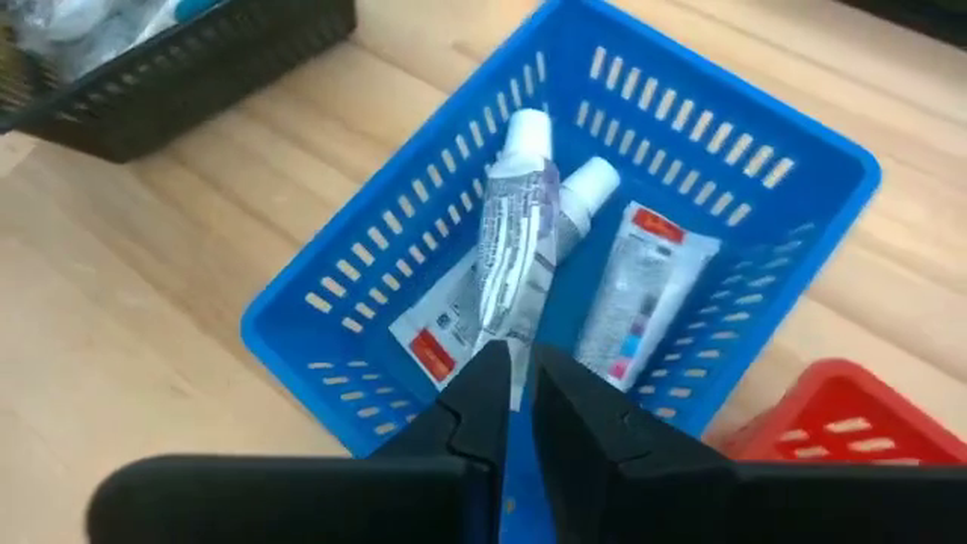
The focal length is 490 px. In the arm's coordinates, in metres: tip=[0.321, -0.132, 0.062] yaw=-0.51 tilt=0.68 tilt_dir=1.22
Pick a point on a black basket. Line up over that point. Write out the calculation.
Black basket: pixel (112, 115)
Spot straight below the gripper: (533, 387)
Offset right in the picture ≈ -0.161 m
Offset up in the picture ≈ 0.102 m
Picture right, in the arm's axes = (cos(yaw), sin(yaw)) = (cos(-0.51), sin(-0.51)) = (0.873, -0.488)
Picture up, in the arm's axes = (-sin(yaw), cos(yaw)) = (0.488, 0.873)
Move = offset right · picture right + offset up · picture up = -0.161 · (0.873, -0.488) + 0.102 · (0.488, 0.873) = (-0.091, 0.168) m
New position = tip + move = (0.321, -0.132) + (-0.091, 0.168) = (0.230, 0.036) m
Length of the move = √((-0.091)² + 0.168²) = 0.191 m
Already lined up (within 0.02 m)? 0.191 ≥ 0.02, so no
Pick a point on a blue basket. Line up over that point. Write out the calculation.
Blue basket: pixel (760, 180)
Spot straight below the gripper: (533, 387)
Offset right in the picture ≈ 0.078 m
Offset up in the picture ≈ 0.063 m
Picture right, in the arm's axes = (cos(yaw), sin(yaw)) = (cos(-0.51), sin(-0.51)) = (0.873, -0.488)
Picture up, in the arm's axes = (-sin(yaw), cos(yaw)) = (0.488, 0.873)
Move = offset right · picture right + offset up · picture up = 0.078 · (0.873, -0.488) + 0.063 · (0.488, 0.873) = (0.099, 0.017) m
New position = tip + move = (0.321, -0.132) + (0.099, 0.017) = (0.420, -0.115) m
Length of the move = √(0.099² + 0.017²) = 0.100 m
Already lined up (within 0.02 m)? 0.100 ≥ 0.02, so no
